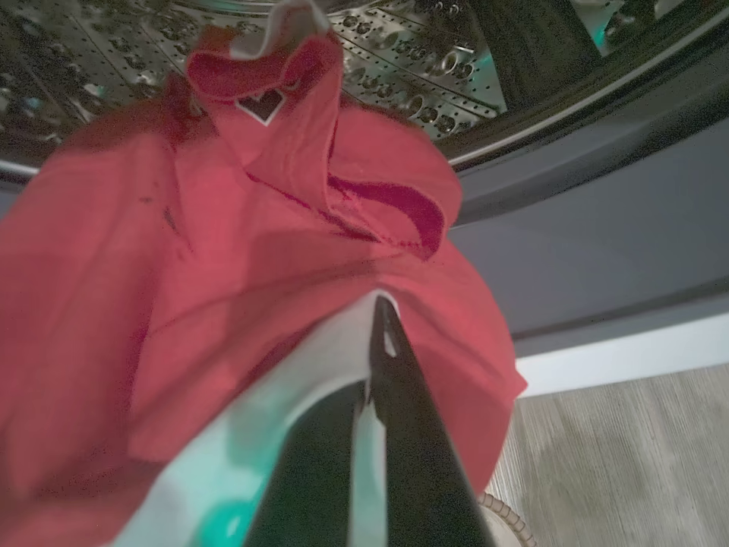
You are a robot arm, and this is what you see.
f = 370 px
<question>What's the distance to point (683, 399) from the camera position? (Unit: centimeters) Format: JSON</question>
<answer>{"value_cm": 53.3}</answer>
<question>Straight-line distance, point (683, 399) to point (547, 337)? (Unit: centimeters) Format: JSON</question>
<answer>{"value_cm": 58.9}</answer>
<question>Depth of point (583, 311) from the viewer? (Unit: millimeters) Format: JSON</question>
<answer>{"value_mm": 132}</answer>
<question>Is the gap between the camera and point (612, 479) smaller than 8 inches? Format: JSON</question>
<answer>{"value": false}</answer>
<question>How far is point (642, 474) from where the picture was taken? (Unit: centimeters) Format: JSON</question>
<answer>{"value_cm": 48.7}</answer>
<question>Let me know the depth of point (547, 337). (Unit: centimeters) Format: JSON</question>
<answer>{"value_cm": 14.2}</answer>
